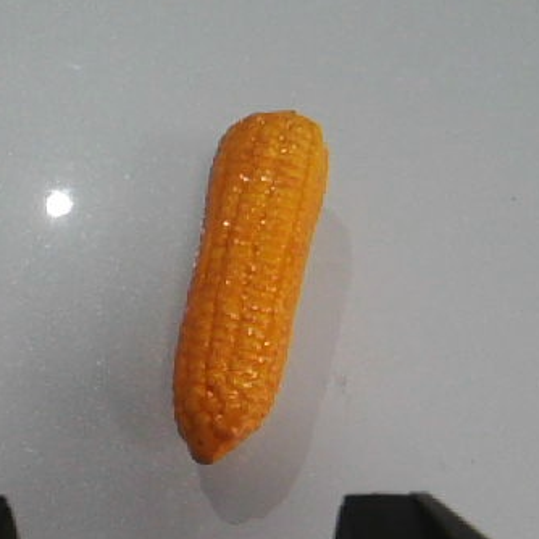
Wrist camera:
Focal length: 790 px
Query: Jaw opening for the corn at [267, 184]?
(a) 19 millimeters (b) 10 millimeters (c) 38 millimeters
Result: c
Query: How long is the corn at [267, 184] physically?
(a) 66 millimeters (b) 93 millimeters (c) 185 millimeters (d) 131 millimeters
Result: d
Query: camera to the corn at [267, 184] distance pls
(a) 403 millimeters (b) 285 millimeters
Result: b
